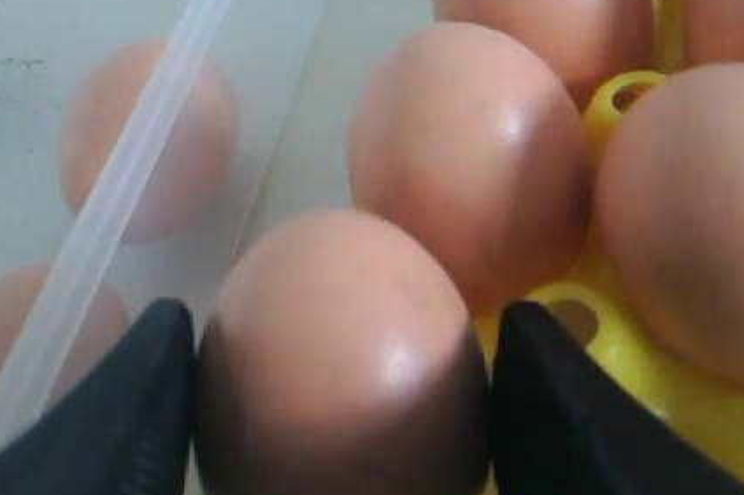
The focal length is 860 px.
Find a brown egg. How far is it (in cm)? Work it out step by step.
Pixel: (343, 381)
Endpoints: (197, 401), (486, 401)
Apparent size = 486 - 197 = 289 px
Actual size ≈ 3.5 cm
Depth = focal length · actual size / apparent size = 860 · 3.5 / 289 = 10.4 cm
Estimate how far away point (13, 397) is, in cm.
14.2
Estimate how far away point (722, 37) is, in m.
0.158
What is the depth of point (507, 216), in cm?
14.0
